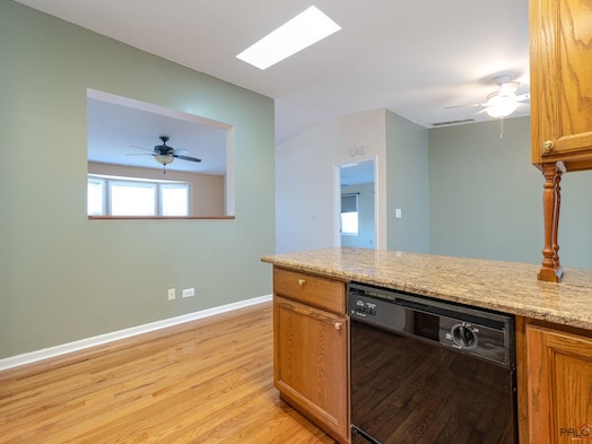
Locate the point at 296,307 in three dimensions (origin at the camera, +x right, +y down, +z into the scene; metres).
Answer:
(0.01, 0.46, 1.55)

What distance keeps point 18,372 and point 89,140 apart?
4186mm

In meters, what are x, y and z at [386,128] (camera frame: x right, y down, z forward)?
(1.34, -1.37, 4.23)

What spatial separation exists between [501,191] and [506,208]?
279 millimetres

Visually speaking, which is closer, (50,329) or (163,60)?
(50,329)

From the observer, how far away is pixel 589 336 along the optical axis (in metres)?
0.71

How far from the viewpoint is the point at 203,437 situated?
1.49m

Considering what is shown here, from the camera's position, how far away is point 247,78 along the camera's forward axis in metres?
3.38

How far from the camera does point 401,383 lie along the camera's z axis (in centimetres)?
111

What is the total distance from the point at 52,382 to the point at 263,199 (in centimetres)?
256

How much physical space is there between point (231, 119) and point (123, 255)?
188cm

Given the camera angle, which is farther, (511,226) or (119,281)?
(511,226)

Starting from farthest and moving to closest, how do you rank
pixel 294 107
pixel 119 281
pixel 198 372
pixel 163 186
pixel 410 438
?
pixel 163 186 > pixel 294 107 > pixel 119 281 > pixel 198 372 > pixel 410 438

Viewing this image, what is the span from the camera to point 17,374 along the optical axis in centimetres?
214

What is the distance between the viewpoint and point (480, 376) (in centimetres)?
89

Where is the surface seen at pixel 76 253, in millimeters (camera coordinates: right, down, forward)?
(-1822, 265, 2511)

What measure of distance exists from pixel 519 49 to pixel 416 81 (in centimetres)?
100

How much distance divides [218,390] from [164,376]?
0.45m

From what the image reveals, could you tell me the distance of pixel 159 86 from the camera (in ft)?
9.70

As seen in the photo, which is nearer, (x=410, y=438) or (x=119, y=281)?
(x=410, y=438)

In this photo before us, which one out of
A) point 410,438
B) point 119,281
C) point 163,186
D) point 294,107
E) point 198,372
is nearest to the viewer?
point 410,438

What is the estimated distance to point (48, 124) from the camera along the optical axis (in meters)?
2.39

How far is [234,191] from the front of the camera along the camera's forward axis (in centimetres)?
353
